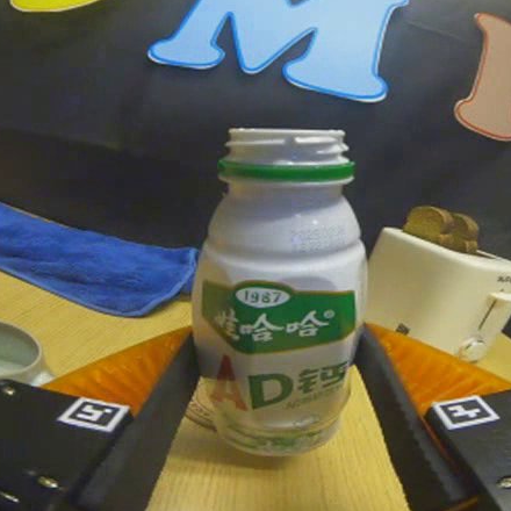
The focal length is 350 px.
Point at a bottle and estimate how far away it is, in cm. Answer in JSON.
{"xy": [282, 259], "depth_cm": 10.4}
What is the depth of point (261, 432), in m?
0.12
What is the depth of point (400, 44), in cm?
47.0
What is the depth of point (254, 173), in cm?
10.3
